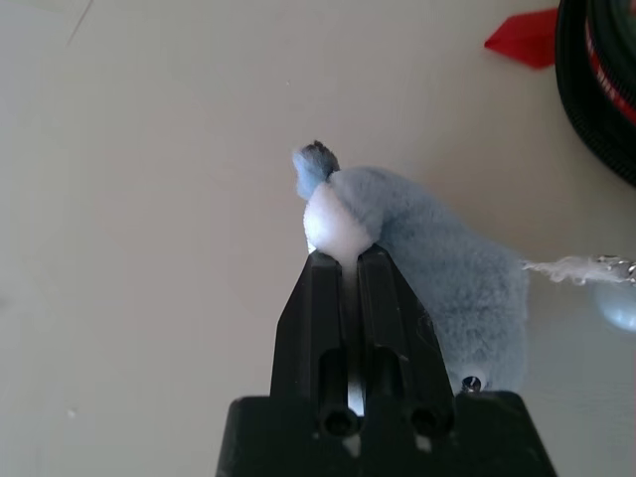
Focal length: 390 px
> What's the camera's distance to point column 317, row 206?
~12.7 cm
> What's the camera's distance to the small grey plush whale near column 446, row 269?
~12.6 cm
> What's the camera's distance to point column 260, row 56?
~25.8 cm
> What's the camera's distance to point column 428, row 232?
~12.9 cm
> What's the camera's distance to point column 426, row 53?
~20.6 cm
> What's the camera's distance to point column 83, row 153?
~31.0 cm
